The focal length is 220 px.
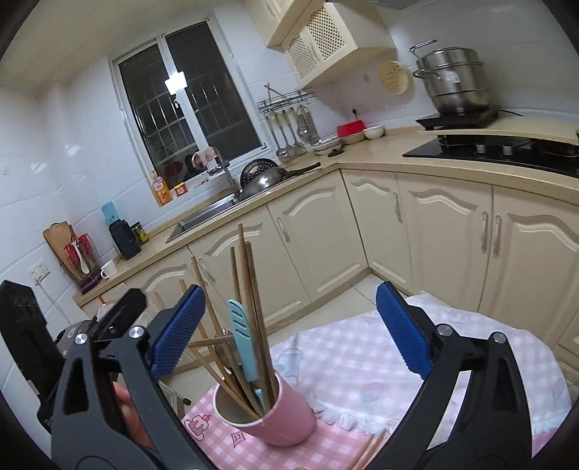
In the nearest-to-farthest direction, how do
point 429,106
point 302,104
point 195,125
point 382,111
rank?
point 429,106, point 382,111, point 195,125, point 302,104

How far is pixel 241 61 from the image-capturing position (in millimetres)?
1332

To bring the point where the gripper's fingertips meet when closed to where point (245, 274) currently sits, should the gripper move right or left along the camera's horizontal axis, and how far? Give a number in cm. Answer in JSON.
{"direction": "left", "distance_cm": 4.4}

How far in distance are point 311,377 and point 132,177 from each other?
162.0 cm

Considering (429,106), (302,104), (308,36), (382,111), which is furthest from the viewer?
(302,104)

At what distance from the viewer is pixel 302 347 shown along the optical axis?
1.064 ft

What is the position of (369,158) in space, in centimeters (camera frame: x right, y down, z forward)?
(35.4, -29.2, 95.1)

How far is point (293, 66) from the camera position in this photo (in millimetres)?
1410

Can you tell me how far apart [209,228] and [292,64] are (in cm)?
136.6

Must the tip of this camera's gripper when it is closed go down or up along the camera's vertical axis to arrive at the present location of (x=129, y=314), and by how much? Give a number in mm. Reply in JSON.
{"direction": "down", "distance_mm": 25}

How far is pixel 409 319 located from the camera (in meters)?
0.077

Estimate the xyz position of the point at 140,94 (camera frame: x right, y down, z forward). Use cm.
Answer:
(-115.9, -97.9, 120.7)

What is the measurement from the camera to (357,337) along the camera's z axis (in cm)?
30.1

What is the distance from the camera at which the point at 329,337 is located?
12.78 inches

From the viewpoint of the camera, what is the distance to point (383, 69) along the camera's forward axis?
3.443 feet

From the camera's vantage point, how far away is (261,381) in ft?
0.599

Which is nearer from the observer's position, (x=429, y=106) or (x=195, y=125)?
(x=429, y=106)

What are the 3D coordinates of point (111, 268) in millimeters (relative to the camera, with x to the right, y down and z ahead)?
(-992, 252, 917)

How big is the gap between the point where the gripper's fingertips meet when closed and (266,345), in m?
0.106

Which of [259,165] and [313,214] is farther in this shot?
[259,165]

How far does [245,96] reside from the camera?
1462mm

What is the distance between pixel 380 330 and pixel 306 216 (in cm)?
87.6

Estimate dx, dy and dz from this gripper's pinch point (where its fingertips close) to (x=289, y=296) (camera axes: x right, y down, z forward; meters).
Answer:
(-0.015, 0.387, 1.105)

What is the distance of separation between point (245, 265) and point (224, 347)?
0.321ft

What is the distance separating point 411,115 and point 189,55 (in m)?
1.674

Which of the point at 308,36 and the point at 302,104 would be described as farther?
the point at 302,104

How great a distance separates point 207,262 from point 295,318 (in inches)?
25.32
